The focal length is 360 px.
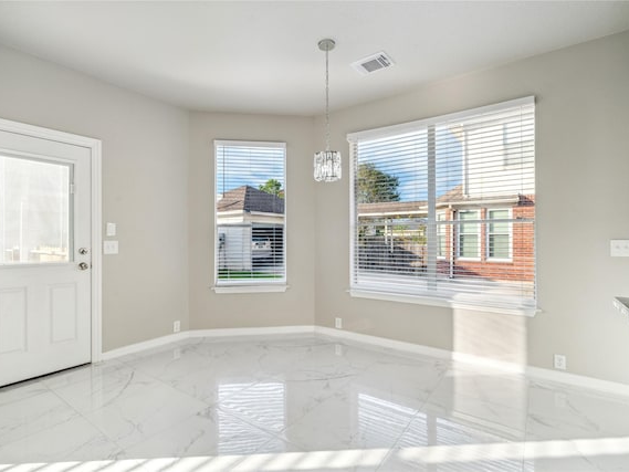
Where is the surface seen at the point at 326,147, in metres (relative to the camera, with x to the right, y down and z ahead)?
(0.13, -0.99, 4.04)

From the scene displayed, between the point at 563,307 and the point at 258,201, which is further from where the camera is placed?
the point at 258,201

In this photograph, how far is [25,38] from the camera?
8.80 ft

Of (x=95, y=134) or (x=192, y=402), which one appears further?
(x=95, y=134)

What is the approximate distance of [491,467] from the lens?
1.92m

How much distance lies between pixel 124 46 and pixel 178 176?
1.58m

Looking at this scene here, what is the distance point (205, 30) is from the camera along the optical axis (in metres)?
2.62

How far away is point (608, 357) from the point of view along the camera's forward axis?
9.26ft

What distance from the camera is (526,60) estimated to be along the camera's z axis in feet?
10.3

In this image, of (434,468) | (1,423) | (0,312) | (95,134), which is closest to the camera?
(434,468)

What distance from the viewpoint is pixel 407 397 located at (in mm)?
2741

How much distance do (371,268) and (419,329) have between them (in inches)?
33.3

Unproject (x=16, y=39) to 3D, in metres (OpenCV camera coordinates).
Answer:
(-2.30, -1.51, 2.69)

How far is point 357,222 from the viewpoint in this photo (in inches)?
167

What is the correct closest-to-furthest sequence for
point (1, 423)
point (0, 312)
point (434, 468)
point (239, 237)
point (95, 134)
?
point (434, 468) < point (1, 423) < point (0, 312) < point (95, 134) < point (239, 237)

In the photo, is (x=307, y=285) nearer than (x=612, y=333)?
No

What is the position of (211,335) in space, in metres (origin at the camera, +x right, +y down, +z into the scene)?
(-1.24, 1.20, 4.29)

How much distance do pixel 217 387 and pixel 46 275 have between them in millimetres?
1775

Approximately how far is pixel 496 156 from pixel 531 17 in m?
1.13

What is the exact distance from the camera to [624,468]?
192 cm

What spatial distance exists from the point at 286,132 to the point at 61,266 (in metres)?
2.80

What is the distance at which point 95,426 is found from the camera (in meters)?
2.27

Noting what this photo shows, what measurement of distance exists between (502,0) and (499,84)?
1040 mm
